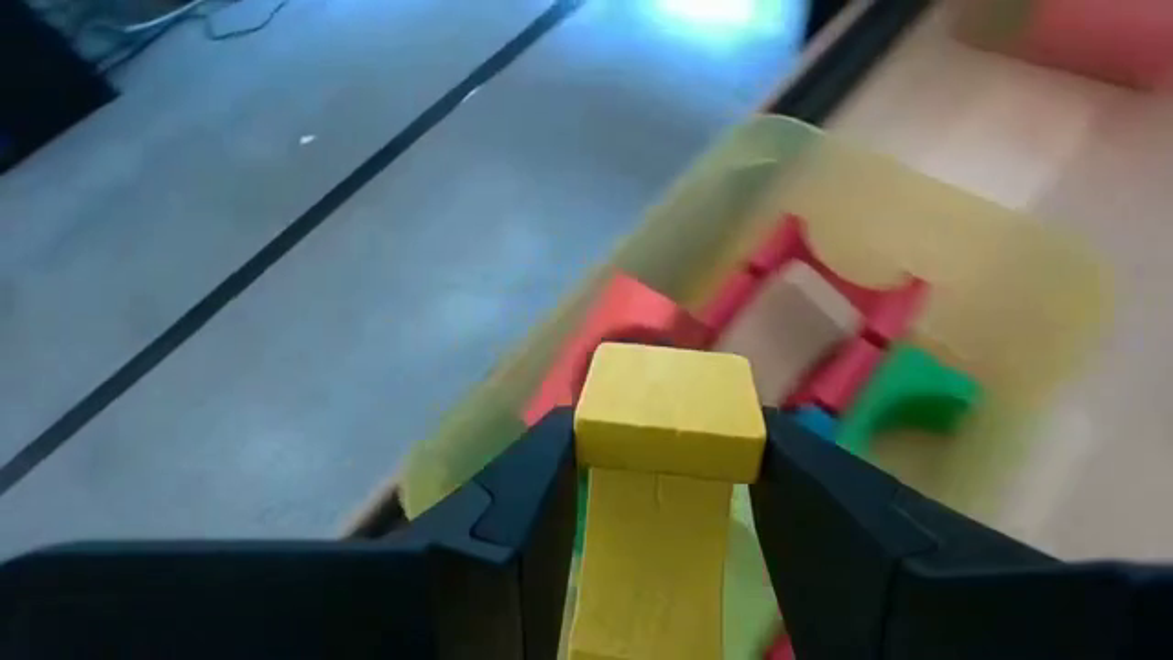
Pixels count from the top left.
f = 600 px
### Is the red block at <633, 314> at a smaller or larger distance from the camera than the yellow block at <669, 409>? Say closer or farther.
Farther.

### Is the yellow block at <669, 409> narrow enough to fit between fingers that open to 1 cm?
No.

